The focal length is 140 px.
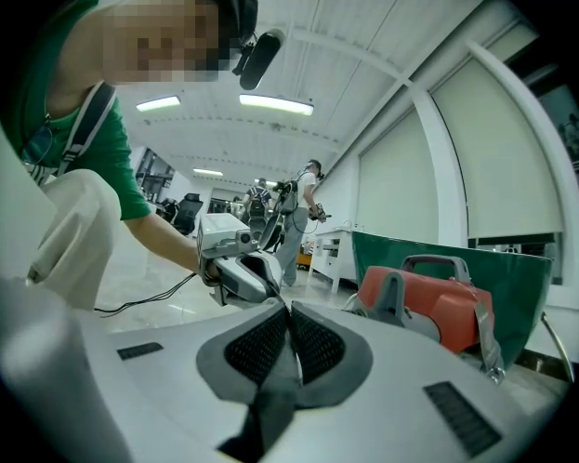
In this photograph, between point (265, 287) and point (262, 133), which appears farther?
point (262, 133)

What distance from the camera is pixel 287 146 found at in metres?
3.151

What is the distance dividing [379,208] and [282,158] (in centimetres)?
296.8

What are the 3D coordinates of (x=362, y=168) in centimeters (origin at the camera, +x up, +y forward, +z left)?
(118.6, 235.6, -137.3)

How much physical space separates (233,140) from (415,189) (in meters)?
3.860

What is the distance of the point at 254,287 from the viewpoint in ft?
0.529

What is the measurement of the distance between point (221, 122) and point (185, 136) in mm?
1423

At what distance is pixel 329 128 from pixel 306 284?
110.40 inches

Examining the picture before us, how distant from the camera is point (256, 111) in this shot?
2171mm

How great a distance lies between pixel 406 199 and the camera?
4.377 ft

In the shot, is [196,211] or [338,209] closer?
[196,211]

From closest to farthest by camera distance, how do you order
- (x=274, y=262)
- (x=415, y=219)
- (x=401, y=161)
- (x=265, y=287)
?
(x=265, y=287)
(x=274, y=262)
(x=415, y=219)
(x=401, y=161)

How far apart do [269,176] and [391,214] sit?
3.957 meters

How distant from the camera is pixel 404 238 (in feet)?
4.198

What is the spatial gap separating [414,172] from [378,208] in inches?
26.91

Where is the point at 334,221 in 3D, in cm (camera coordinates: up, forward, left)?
(20.7, 289.1, -93.9)

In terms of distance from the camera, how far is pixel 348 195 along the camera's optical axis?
2471 mm

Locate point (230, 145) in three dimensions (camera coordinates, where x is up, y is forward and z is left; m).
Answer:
(2.314, 3.319, 1.572)

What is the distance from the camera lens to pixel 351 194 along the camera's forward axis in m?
2.392

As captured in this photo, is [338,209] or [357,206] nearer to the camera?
[357,206]

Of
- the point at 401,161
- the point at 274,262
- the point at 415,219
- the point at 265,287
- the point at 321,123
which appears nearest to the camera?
the point at 265,287

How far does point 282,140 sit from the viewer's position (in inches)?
117.01

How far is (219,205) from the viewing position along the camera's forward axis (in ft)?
16.124
